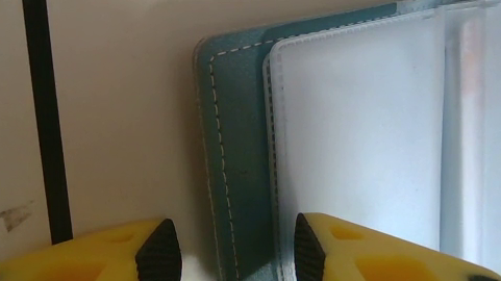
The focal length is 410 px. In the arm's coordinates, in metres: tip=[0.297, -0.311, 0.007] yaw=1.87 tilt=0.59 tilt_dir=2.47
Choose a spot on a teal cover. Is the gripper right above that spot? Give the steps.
Teal cover: pixel (232, 143)
Going straight down, the gripper lands at: (230, 231)
Offset right in the picture ≈ 0.000 m
Offset up in the picture ≈ 0.022 m
Picture right, in the arm's axes = (cos(yaw), sin(yaw)) = (cos(1.87), sin(1.87)) = (-0.295, 0.956)
Picture up, in the arm's axes = (-sin(yaw), cos(yaw)) = (-0.956, -0.295)
Move = offset right · picture right + offset up · picture up = 0.000 · (-0.295, 0.956) + 0.022 · (-0.956, -0.295) = (-0.021, -0.006) m
Target = tip + move = (0.297, -0.311) + (-0.021, -0.006) = (0.276, -0.317) m
Distance to move = √((-0.021)² + (-0.006)²) = 0.022 m
Lined up (within 0.02 m)? 0.022 ≥ 0.02, so no
